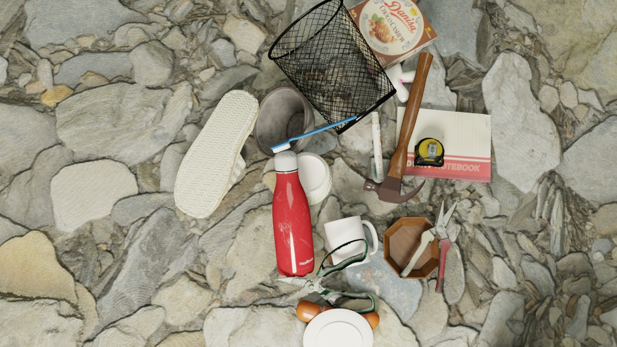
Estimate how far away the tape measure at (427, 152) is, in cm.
92.3
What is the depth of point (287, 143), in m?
0.80
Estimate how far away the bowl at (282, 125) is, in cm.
88.7
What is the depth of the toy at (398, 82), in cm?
95.7
